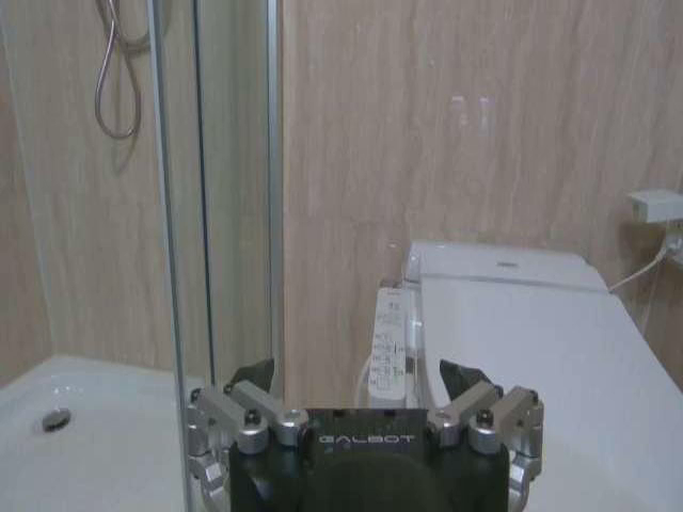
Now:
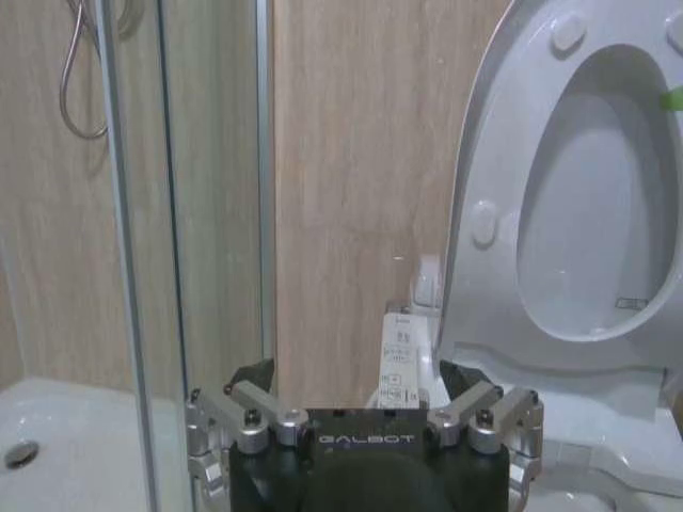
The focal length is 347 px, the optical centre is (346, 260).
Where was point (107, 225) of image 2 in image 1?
[131, 216]
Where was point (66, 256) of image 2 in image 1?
[94, 244]
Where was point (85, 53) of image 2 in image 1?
[116, 62]
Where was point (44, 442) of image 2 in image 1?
[76, 410]
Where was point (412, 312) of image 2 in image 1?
[403, 287]
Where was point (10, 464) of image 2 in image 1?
[46, 428]
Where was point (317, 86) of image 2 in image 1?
[320, 92]
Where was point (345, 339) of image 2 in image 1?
[345, 318]
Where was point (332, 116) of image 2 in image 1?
[333, 119]
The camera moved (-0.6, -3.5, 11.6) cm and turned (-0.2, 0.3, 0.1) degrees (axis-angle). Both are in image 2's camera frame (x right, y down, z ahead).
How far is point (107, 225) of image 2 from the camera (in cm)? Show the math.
Same point in image 1: (131, 216)
Lens distortion: small, but non-square pixels can throw off triangulation
Depth by eye ≈ 104.7 cm
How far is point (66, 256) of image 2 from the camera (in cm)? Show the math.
Same point in image 1: (94, 244)
Lens distortion: small
With the camera's turn undone = (94, 244) rotated by (0.2, -0.3, -0.1) degrees = (91, 243)
Parallax in x = 91 − 66 = 25 px
Pixels from centre = 91 − 346 = -255 px
Depth = (focal length × move right − pixels from centre × move ahead) ÷ parallax = (347 × (-0.6) − (-255) × 11.6) ÷ 25 = (-208.2 − (-2958)) ÷ 25 = 2749.8 ÷ 25 = 110.0 cm
